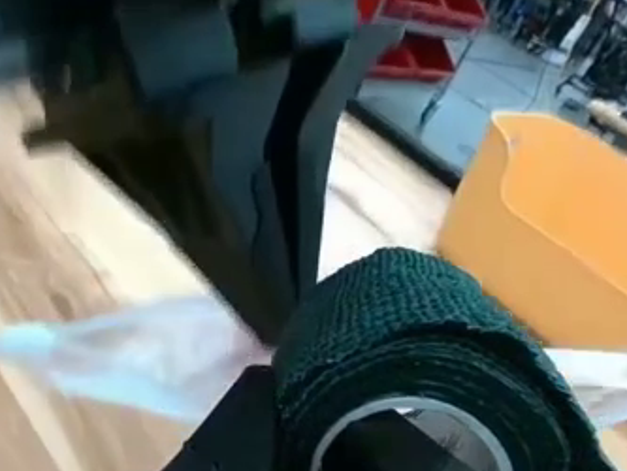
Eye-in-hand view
Question: To point the jaws dead-on at the dark green roll, how much should they move horizontally and vertically in the tool frame? No need to be exact. Reply in plain English.
Answer: Translate 1 centimeter to the right and 2 centimeters up.

